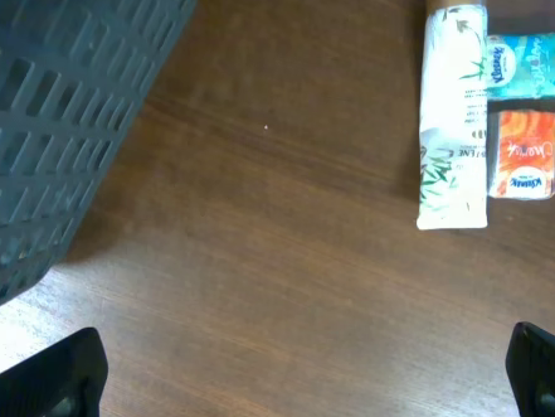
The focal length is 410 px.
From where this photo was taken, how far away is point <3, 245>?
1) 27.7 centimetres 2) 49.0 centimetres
1)
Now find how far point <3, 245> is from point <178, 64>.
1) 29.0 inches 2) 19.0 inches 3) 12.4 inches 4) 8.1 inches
4)
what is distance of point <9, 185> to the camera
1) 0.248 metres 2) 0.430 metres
1)
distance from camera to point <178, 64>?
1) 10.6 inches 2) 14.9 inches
2)
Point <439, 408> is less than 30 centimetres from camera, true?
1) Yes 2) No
2)
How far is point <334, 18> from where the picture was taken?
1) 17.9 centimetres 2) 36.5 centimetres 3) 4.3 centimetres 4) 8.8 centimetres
2)
